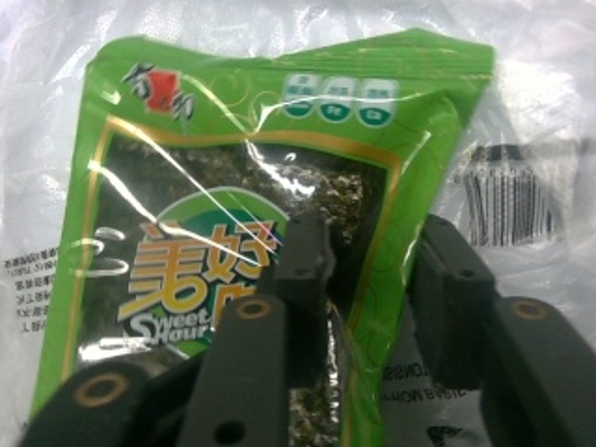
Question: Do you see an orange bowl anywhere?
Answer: nope

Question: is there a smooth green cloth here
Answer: nope

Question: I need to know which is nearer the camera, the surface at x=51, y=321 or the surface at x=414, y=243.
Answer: Of the surface at x=51, y=321 and the surface at x=414, y=243, the lower depth value goes to the surface at x=414, y=243.

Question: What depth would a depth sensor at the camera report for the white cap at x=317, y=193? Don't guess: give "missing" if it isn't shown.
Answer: missing

